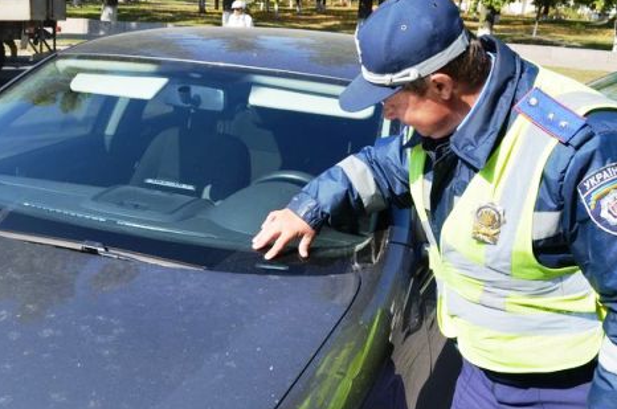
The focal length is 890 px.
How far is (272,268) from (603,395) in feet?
2.80

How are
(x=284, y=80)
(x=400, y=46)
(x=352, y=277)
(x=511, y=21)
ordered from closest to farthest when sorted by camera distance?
1. (x=400, y=46)
2. (x=352, y=277)
3. (x=284, y=80)
4. (x=511, y=21)

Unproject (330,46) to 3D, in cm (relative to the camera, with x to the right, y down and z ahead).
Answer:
(8, -60, 340)

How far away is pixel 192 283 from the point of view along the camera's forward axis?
216 cm

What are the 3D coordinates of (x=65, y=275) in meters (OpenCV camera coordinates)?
(-0.61, 0.18, 2.17)

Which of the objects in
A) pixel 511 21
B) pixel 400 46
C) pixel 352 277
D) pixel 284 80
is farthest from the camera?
pixel 511 21

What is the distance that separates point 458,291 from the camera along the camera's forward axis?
208 cm

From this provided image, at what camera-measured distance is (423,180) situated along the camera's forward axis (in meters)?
2.13

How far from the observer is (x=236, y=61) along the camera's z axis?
10.1ft

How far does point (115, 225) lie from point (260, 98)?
2.47 ft

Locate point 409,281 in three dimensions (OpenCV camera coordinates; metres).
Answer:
(0.27, 0.21, 2.39)

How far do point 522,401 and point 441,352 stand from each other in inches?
24.2

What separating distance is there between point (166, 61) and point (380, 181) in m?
1.12

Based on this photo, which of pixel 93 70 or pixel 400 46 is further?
pixel 93 70

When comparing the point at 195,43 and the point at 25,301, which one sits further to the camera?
the point at 195,43

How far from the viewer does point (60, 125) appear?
122 inches

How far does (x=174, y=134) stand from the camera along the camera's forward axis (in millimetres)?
2961

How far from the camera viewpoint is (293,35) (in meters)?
3.62

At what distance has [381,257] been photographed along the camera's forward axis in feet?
7.81

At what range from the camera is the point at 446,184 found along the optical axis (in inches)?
80.8

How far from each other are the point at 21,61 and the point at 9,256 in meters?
19.0

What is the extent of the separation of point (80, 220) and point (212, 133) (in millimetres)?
617

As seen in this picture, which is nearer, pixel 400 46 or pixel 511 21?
pixel 400 46
